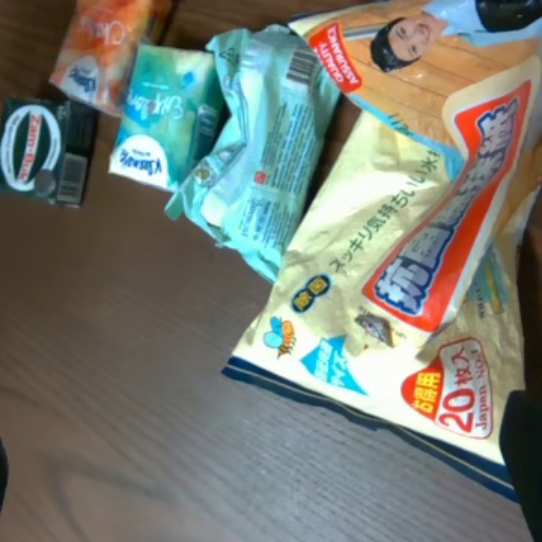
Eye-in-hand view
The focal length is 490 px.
- Fingertips: closer than 10 centimeters to the snack bag located at (112, 23)? Answer yes or no.
- No
- Fingertips: closer than 20 centimeters to the green packet located at (48, 134)? Answer yes or no.
- No
